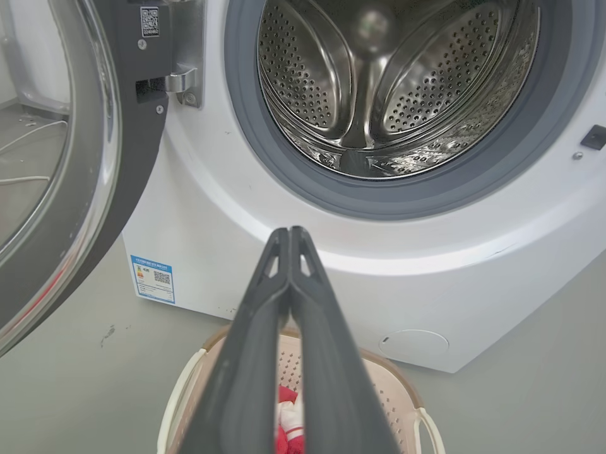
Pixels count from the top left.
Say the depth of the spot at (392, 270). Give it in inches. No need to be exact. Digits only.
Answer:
17
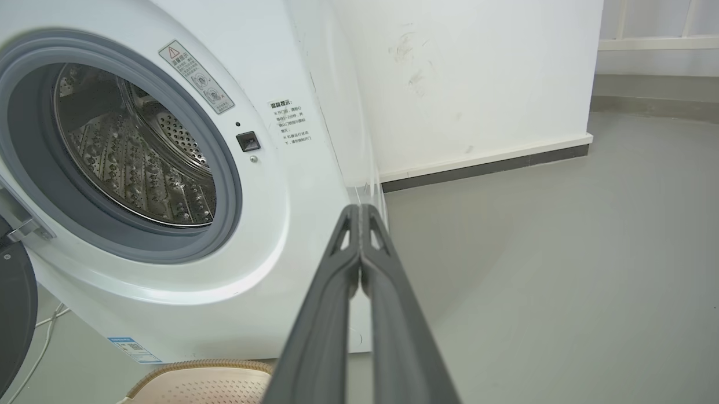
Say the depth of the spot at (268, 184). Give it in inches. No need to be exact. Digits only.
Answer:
15
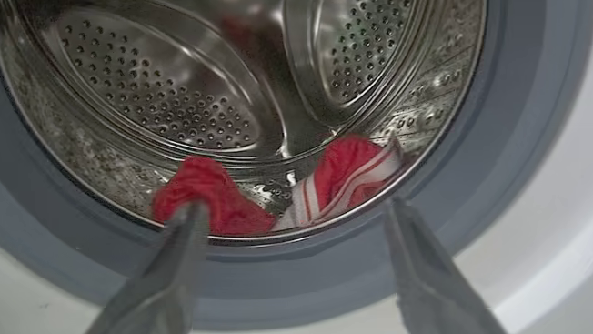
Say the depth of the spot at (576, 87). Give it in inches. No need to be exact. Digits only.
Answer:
10
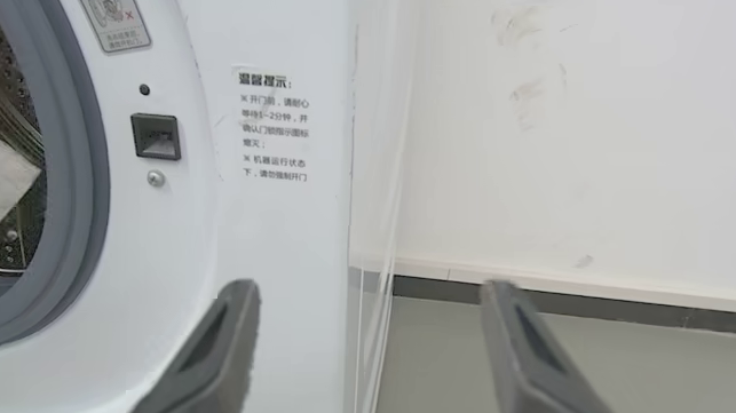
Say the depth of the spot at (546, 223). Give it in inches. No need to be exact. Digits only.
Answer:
36
